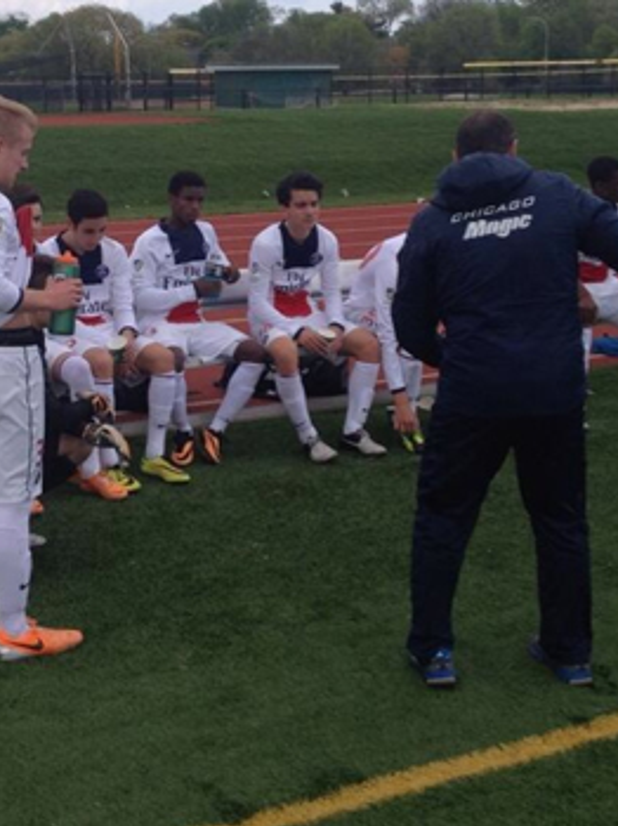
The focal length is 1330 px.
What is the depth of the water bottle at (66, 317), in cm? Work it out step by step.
Opposite edges: (67, 251), (61, 336)
Physical span ≈ 30.9 cm
Apparent span = √((67 − 61)² + (336 − 251)²) = 85 px
Distance from the camera = focal length × physical span ÷ apparent span = 1330 × 30.9 ÷ 85 = 483.5 cm
